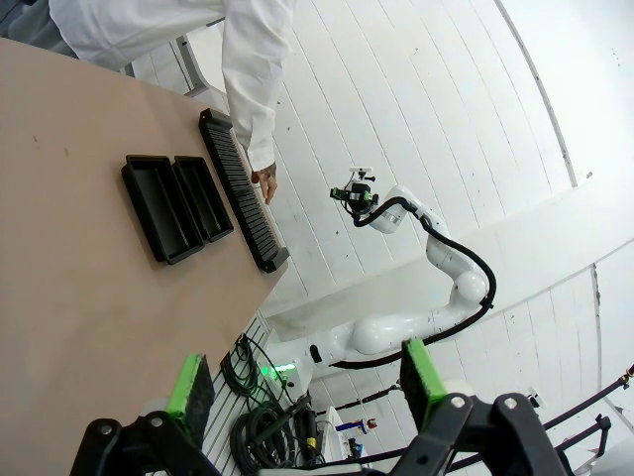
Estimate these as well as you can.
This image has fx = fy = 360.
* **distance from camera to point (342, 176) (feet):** 7.0
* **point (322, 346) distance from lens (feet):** 3.5
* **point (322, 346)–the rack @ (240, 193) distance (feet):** 1.7
